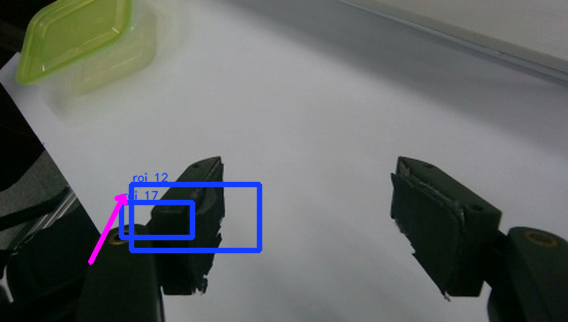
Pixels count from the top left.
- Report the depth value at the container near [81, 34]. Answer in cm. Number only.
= 30.1
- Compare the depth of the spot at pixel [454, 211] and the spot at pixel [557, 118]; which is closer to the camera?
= spot at pixel [454, 211]
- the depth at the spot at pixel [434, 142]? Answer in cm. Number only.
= 19.1
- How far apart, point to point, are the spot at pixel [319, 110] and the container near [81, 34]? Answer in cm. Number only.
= 26.7
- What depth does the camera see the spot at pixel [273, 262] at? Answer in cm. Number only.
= 20.1
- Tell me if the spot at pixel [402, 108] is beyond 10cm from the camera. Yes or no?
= yes
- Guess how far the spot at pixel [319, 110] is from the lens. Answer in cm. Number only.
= 22.8
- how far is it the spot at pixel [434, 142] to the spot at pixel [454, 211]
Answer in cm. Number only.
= 13.7
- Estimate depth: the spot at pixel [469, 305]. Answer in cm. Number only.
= 15.7
